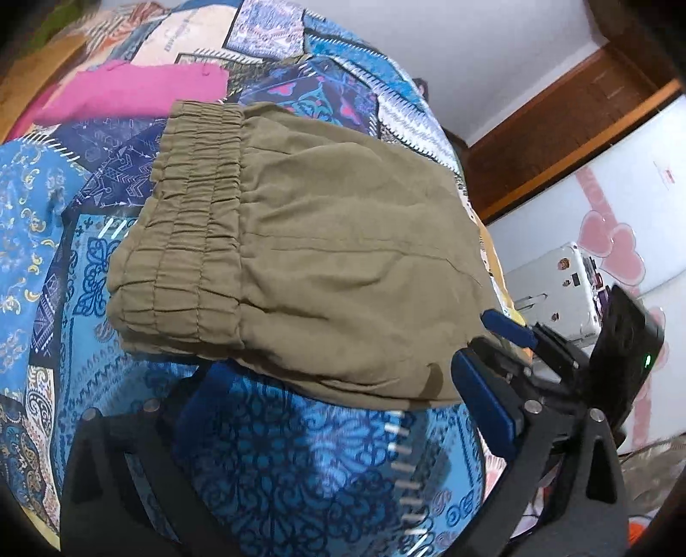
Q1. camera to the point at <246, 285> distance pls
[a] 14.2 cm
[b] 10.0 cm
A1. [b] 10.0 cm

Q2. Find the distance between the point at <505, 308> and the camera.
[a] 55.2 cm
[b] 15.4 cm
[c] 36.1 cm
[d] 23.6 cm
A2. [c] 36.1 cm

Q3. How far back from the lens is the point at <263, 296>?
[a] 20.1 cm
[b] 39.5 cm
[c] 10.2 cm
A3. [c] 10.2 cm

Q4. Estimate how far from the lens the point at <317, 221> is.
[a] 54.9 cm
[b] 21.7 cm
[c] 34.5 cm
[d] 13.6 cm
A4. [d] 13.6 cm

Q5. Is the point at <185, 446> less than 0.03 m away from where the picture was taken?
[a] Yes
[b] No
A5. [b] No

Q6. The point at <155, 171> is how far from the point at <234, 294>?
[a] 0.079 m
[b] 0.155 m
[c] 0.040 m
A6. [a] 0.079 m

